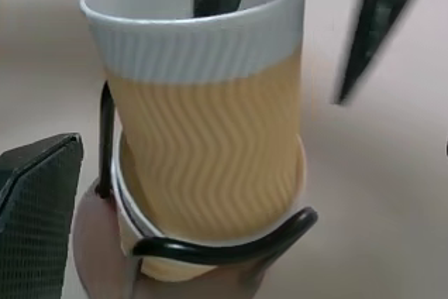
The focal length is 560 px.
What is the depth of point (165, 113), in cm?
16.6
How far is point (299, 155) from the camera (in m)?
0.20
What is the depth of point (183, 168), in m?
0.18
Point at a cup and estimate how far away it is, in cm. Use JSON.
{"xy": [203, 88], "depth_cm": 16.0}
